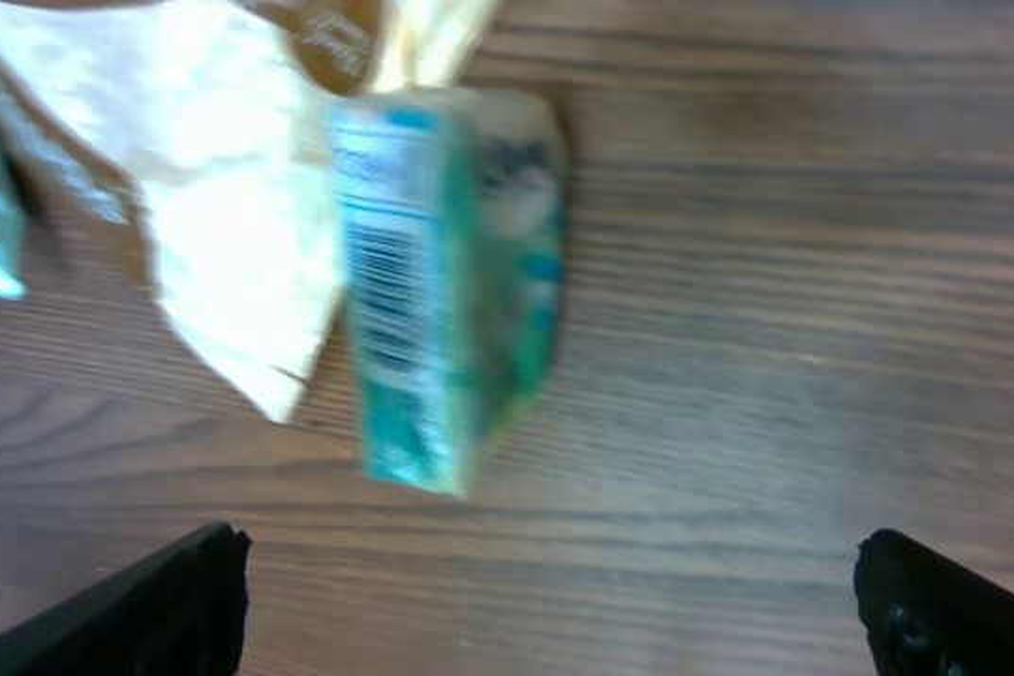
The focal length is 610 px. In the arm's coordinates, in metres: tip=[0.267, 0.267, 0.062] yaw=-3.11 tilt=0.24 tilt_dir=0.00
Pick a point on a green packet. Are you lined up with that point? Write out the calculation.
Green packet: pixel (449, 153)
Spot straight below the gripper: (634, 363)
Gap right in the picture ~ -0.023 m
Gap up in the picture ~ 0.059 m
Picture right, in the arm's axes = (cos(yaw), sin(yaw)) = (cos(-3.11), sin(-3.11)) = (-1.000, -0.032)
Picture up, in the arm's axes = (-sin(yaw), cos(yaw)) = (0.032, -1.000)
Move = gap right * picture right + gap up * picture up = -0.023 * (-1.000, -0.032) + 0.059 * (0.032, -1.000) = (0.025, -0.058) m
Target = tip + move = (0.267, 0.267) + (0.025, -0.058) = (0.292, 0.209) m
Length of the move = sqrt(0.025**2 + (-0.058)**2) = 0.063 m
Lined up (within 0.02 m)? 0.063 >= 0.02, so no
